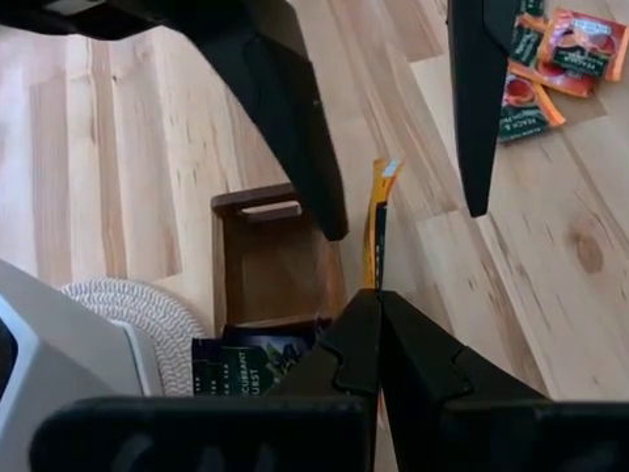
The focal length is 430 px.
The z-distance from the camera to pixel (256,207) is 286 mm.
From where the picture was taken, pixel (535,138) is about 322 mm away.
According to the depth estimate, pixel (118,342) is 268 mm from the camera.
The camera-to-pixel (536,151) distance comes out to 318 mm.
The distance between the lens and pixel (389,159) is 336 mm.
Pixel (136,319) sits 314 mm from the camera.
